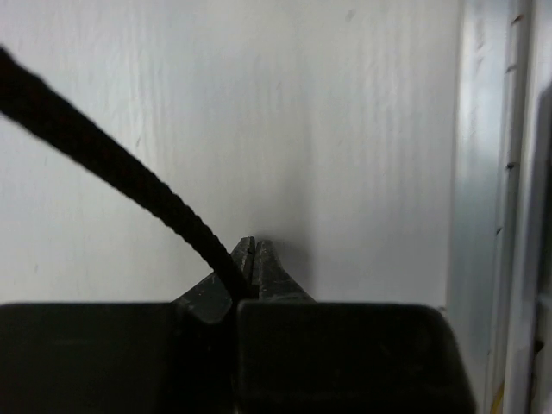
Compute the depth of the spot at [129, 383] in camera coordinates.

3.0cm.

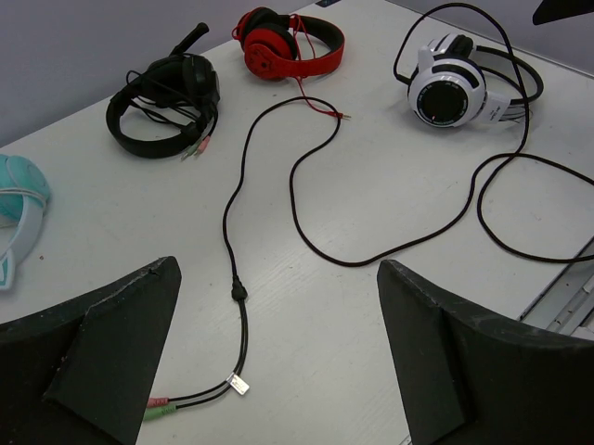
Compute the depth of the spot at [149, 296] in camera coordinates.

12.2cm.

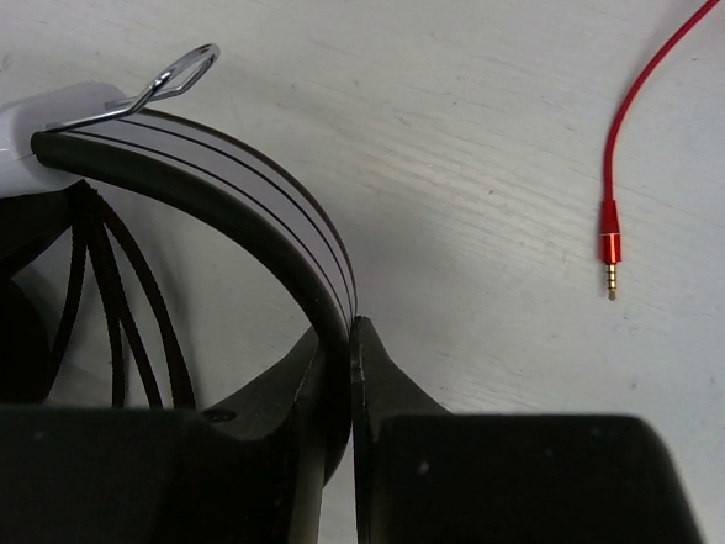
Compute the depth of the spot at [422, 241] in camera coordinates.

19.3cm.

